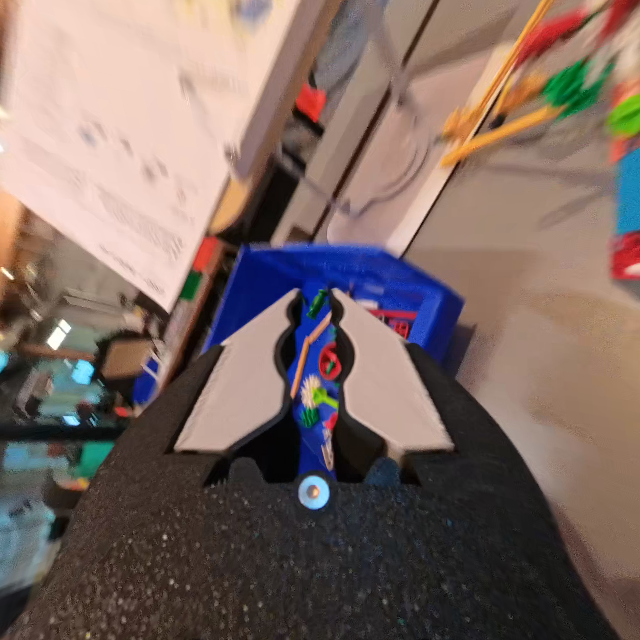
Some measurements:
### Depth of the spot at 352,240 from the viewer?
34.7 cm

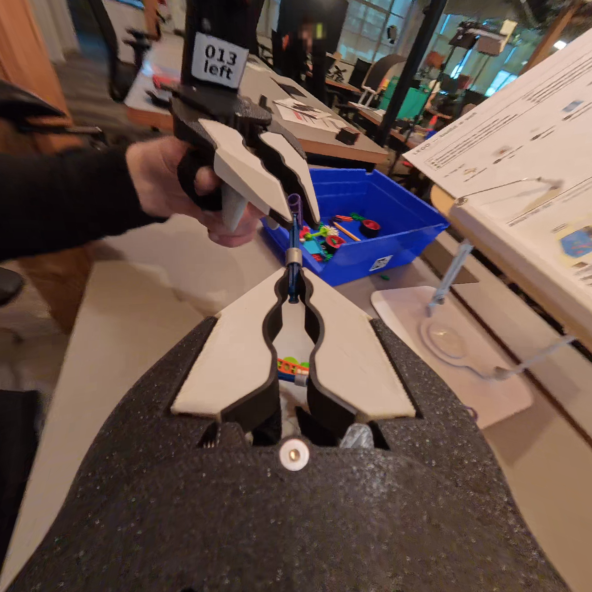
### Depth of the spot at 354,230 from the viewer?
55.2 cm

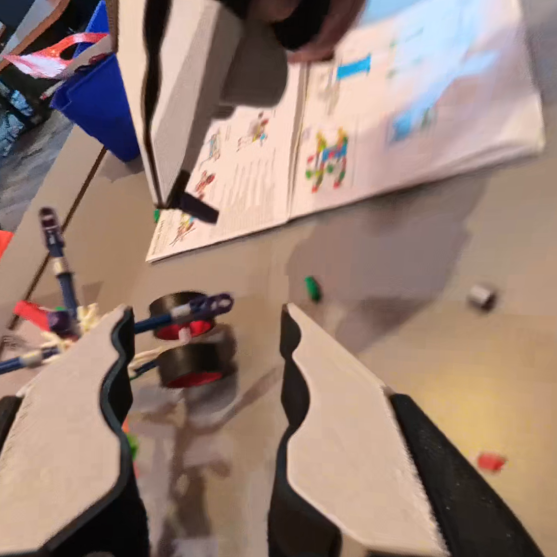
### Depth of the spot at 363,529 from the viewer?
6.1 cm

